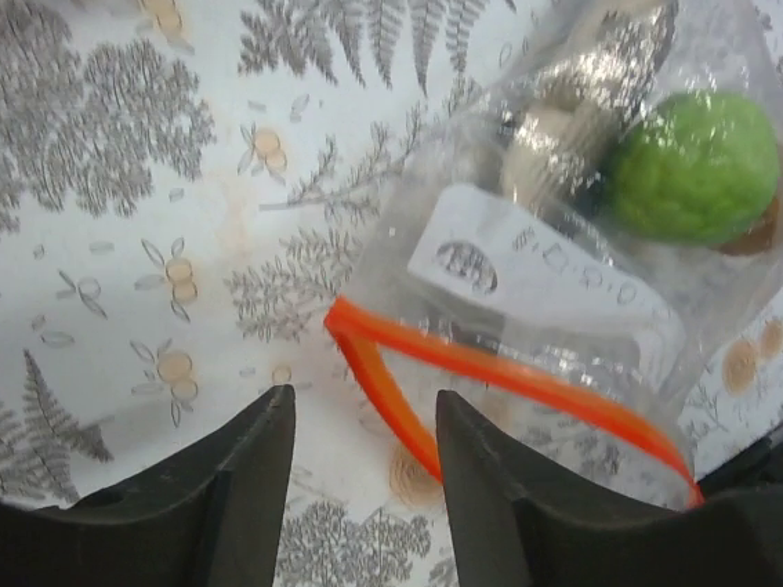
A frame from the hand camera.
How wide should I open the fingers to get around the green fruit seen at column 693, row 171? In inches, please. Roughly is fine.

Approximately 3 in

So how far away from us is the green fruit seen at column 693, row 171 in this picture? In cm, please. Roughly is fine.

Approximately 24 cm

